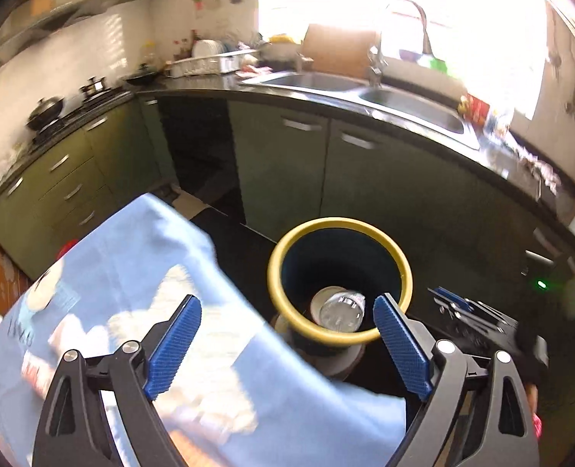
- Along the viewing direction, how far away is the light blue cloth at (133, 290), in inches? A rough figure will do.
= 11
- From where the camera sits, does the spot at (304, 139) lie nearer than the spot at (273, 177)?
= Yes
- Using depth, how far is the light blue cloth at (133, 290) from the spot at (273, 177), in inches? A rough figure will do.
= 26
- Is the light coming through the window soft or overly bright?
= Overly bright, almost washed out
- Find the distance between the sink at (402, 99) and the spot at (434, 81). Report lengths in inches. A rough figure will do.
= 9
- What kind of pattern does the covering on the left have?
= It is light blue with scattered pale cream and white shapes.
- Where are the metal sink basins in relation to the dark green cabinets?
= Above them, set in the countertop
